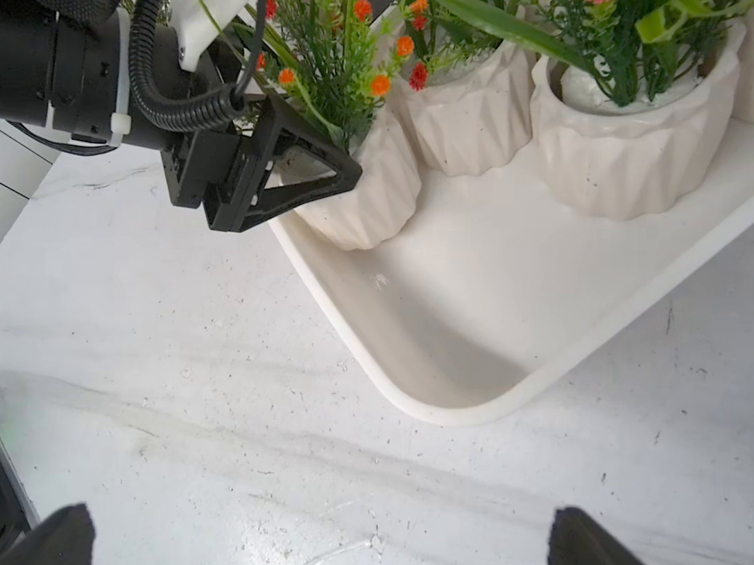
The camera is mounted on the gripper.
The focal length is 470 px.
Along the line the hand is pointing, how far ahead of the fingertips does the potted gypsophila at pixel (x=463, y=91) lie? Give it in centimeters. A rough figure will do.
23 cm
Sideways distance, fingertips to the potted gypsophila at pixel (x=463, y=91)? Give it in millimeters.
right: 83 mm
